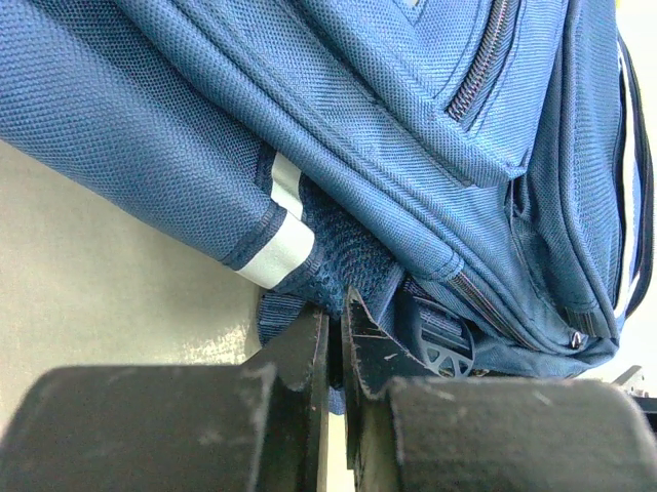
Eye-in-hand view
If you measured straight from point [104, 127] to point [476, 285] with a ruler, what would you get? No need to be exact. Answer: Point [476, 285] lies at a distance from point [104, 127] of about 13 cm.
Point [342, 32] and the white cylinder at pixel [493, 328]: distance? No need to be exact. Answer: I'd need a view that shows the white cylinder, and this one doesn't.
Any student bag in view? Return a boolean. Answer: True
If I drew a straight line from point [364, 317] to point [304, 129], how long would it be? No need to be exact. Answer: The real-world distance between point [364, 317] and point [304, 129] is approximately 5 cm.
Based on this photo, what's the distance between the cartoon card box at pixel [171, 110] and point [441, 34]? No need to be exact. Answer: I can't spot any cartoon card box.
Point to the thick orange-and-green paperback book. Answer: I don't see the thick orange-and-green paperback book anywhere in the frame.
